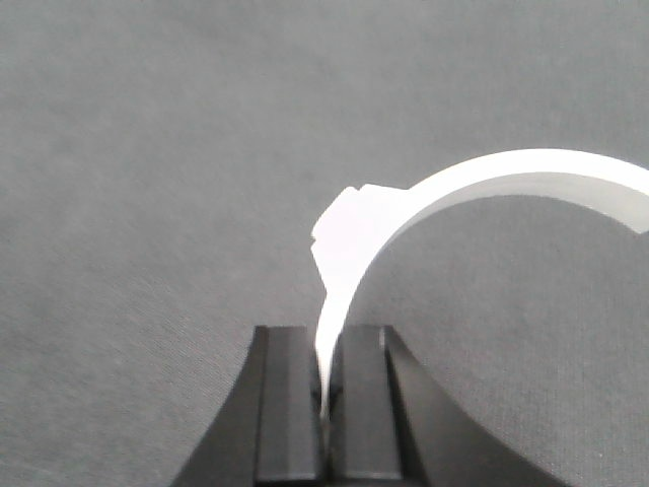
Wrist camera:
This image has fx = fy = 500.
is the spot at pixel (128, 437) further away than 16 cm from cam yes
In this picture, how far from the camera is the spot at pixel (145, 241)? about 38.1 cm
what depth is the spot at pixel (98, 471) at about 28.7 cm
